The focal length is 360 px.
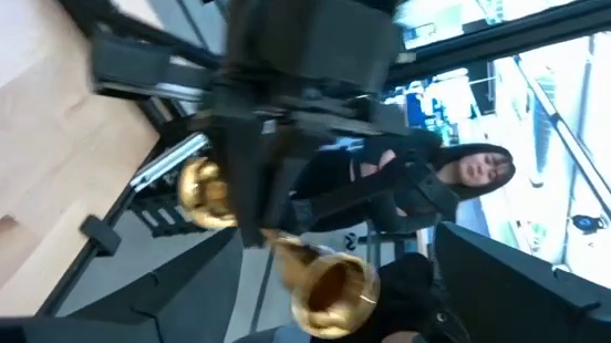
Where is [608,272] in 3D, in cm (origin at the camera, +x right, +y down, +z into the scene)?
(304.7, 102.0, 357.1)

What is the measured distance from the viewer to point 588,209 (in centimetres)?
370.1

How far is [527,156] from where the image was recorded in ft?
13.763

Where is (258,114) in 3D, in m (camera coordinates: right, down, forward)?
(-0.024, -0.029, 0.185)

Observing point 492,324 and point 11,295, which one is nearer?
point 492,324

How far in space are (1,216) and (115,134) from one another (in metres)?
0.189

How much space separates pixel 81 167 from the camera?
460mm

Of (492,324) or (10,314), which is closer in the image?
(492,324)

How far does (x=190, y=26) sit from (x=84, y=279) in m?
2.111

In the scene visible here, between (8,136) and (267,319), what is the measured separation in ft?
7.465

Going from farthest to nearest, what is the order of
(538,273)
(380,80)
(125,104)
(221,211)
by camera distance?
(125,104) > (221,211) > (380,80) > (538,273)

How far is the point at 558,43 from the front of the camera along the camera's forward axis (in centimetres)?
40.7

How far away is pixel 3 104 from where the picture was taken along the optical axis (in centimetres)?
38.7

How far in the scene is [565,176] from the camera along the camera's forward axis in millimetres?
3870

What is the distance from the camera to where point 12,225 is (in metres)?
0.372

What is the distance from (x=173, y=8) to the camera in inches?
81.94

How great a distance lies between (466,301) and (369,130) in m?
0.148

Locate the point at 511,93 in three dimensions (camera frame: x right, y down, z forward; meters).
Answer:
(2.430, -0.918, 4.203)

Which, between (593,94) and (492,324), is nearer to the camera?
(492,324)

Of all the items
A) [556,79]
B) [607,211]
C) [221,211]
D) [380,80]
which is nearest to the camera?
[380,80]

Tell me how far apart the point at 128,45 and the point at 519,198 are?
511.2 centimetres

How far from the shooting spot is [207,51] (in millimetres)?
504

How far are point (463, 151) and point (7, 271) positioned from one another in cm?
136.4
